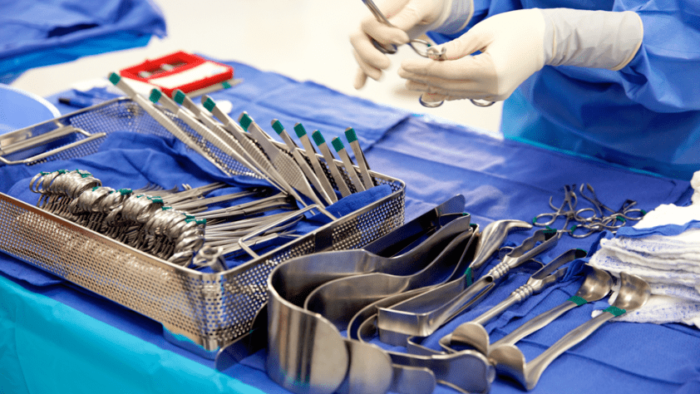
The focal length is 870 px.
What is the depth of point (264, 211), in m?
0.839
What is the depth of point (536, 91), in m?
0.992
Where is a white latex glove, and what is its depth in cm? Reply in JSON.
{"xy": [524, 51], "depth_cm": 80.5}
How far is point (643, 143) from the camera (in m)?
0.949
